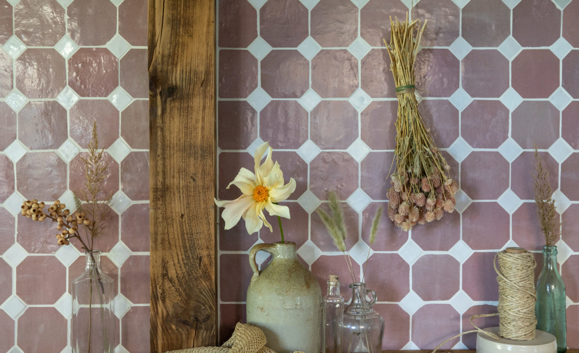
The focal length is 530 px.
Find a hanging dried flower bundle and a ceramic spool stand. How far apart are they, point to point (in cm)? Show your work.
Hanging dried flower bundle: at (415, 142), depth ≈ 104.0 cm
Ceramic spool stand: at (515, 345), depth ≈ 97.9 cm
Offset in the image plane ≈ 41.2 cm
Depth offset = 104.0 − 97.9 = 6.1 cm
Total distance = √(offset in the image plane² + depth offset²) = √(41.2² + 6.1²) = 41.6 cm
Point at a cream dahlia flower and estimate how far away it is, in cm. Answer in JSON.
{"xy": [258, 194], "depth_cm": 99.0}
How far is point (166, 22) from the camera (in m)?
1.01
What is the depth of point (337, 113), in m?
1.11
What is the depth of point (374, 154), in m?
1.11
